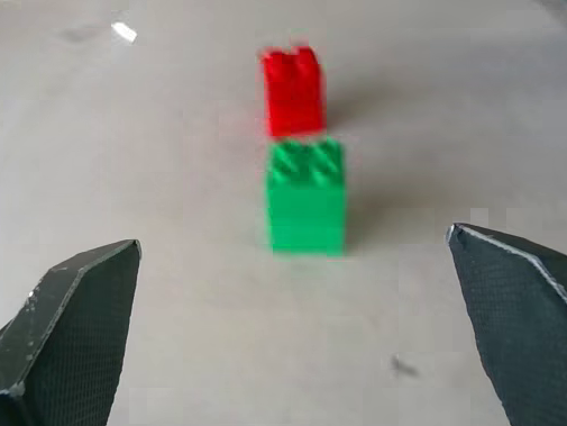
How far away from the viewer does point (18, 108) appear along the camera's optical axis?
0.937ft

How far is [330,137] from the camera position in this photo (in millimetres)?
246

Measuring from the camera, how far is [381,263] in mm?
182

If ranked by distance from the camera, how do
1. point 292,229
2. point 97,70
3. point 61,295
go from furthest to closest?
point 97,70 → point 292,229 → point 61,295

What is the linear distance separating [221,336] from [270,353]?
0.061 ft

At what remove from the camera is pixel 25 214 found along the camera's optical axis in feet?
0.688

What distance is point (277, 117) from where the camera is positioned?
0.803 feet

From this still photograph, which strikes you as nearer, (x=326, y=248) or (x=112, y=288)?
(x=112, y=288)

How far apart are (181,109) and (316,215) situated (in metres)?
0.137

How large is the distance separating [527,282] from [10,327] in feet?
0.271

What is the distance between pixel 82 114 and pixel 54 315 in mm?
245

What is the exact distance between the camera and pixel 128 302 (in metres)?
0.090

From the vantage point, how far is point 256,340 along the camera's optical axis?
0.519 ft

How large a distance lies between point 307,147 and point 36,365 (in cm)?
14.0

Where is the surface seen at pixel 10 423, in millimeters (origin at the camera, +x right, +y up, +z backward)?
(-36, -28, -55)

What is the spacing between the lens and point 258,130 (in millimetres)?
253

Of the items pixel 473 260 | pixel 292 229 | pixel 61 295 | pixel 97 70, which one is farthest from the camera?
pixel 97 70

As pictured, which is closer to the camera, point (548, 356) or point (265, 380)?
point (548, 356)

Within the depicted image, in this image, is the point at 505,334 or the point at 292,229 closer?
the point at 505,334

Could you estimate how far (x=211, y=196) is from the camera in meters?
0.214

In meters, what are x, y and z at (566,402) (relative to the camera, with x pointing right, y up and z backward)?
(0.042, -0.028, -0.067)

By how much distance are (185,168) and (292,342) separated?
11.5cm

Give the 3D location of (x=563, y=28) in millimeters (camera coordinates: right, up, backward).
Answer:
(197, 130, -328)
